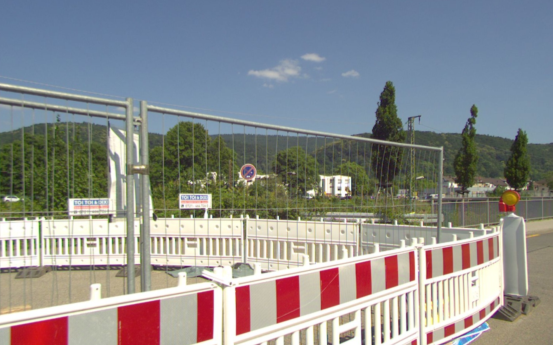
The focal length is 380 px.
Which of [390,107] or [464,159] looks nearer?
[390,107]

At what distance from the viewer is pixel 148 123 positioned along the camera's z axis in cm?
230

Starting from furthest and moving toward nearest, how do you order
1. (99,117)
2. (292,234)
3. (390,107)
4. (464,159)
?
(464,159)
(390,107)
(292,234)
(99,117)

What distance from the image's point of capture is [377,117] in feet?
54.7

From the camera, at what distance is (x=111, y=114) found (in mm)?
2310

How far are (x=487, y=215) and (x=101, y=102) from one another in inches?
750

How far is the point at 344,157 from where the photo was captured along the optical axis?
328cm

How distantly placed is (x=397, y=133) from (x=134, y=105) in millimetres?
15395

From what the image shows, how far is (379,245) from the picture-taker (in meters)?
6.28

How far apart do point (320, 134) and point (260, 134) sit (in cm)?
61

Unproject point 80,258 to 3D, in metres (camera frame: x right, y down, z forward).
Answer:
(-4.05, 1.71, 7.71)

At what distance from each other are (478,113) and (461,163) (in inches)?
108

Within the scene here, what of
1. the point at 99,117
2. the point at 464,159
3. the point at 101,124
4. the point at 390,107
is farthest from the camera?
the point at 464,159

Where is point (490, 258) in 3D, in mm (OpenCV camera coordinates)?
(5181, 2003, 9515)

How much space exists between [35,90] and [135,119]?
0.53 metres

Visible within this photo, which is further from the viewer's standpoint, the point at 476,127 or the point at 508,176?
the point at 508,176

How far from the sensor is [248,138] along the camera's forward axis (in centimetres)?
271

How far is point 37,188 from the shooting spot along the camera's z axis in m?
13.8

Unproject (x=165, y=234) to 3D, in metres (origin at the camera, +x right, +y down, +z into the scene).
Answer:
(-2.24, 1.22, 7.65)

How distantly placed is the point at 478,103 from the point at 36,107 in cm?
2304

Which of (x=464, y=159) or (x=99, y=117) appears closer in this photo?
(x=99, y=117)

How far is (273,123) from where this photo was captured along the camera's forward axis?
287cm

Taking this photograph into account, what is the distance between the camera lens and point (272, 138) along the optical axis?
9.20 feet
